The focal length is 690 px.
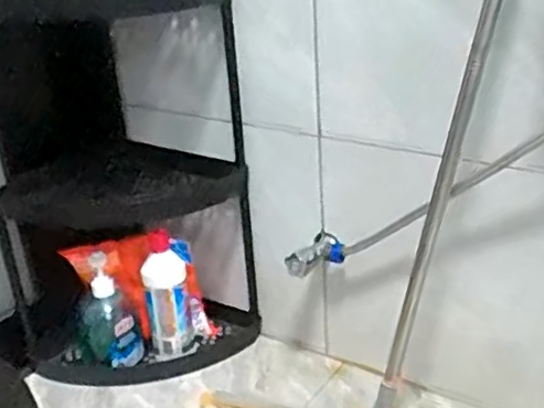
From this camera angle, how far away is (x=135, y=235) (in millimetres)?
1087

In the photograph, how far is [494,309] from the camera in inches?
34.58

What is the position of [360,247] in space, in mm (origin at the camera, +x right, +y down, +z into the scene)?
(119, 59, 918)

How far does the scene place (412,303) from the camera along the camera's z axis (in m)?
0.900

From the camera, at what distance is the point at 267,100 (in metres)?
0.950

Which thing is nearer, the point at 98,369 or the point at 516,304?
the point at 516,304

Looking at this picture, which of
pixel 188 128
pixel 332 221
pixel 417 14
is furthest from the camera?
pixel 188 128

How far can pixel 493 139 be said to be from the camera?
30.49 inches

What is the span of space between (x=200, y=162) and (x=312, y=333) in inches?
12.26

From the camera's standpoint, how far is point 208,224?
44.52 inches

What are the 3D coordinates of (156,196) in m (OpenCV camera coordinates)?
(-0.177, -0.010, 1.082)

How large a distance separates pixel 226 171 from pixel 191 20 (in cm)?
21.9

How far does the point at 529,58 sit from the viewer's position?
27.46 inches

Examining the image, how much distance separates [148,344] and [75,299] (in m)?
0.133

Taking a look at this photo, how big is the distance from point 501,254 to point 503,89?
0.217 m

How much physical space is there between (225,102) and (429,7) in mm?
334

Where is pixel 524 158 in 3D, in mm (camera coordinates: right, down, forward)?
(283, -52, 754)

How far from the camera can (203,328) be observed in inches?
44.91

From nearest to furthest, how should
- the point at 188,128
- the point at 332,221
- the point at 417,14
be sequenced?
the point at 417,14 < the point at 332,221 < the point at 188,128

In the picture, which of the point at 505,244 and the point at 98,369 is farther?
the point at 98,369

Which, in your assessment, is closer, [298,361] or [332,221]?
[332,221]

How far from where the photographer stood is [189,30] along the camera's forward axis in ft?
3.157

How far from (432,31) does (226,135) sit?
0.352 metres
